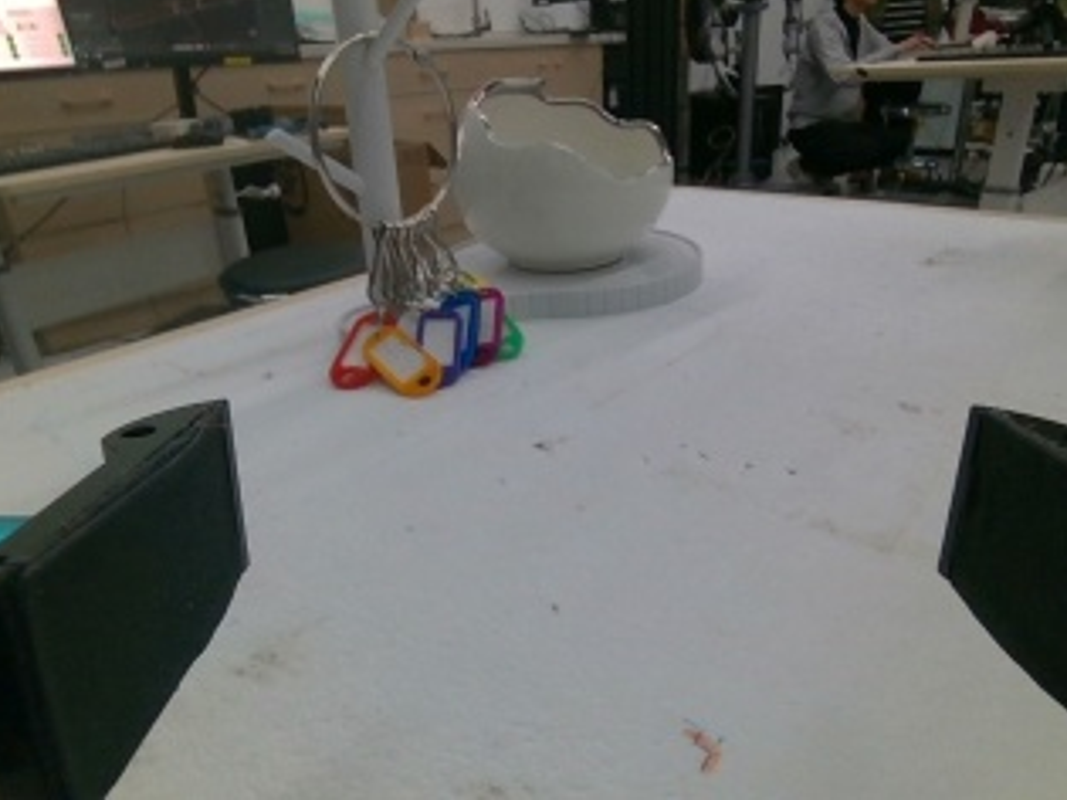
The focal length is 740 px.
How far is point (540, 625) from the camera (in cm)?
18.2
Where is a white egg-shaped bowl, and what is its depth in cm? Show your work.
Position in the image: (563, 167)
Edge pixels: (457, 148), (651, 220)
Size in the image = √((651 - 457)² + (220 - 148)²) = 207 px
Physical size ≈ 11.7 cm
Distance from the camera = focal length · physical size / size in the image = 740 · 11.7 / 207 = 41.8 cm
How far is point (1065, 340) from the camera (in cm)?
33.6
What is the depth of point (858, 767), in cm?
14.0
